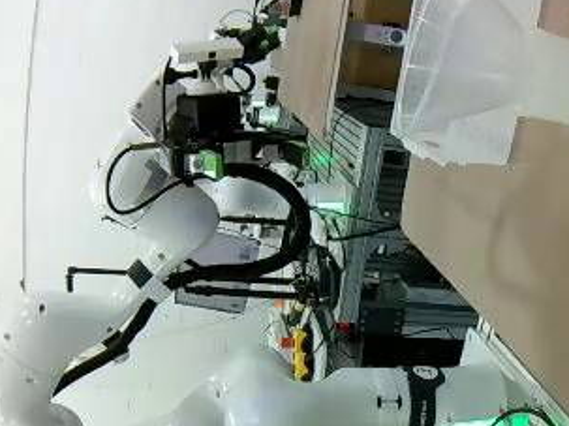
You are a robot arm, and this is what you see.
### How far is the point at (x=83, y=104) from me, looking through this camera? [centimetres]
434.1

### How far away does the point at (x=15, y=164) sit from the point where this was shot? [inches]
171.1

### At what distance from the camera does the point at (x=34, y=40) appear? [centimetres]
420.5

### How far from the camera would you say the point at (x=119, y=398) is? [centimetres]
422.0

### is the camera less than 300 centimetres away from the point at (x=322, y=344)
Yes.

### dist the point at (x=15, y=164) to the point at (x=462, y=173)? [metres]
4.078

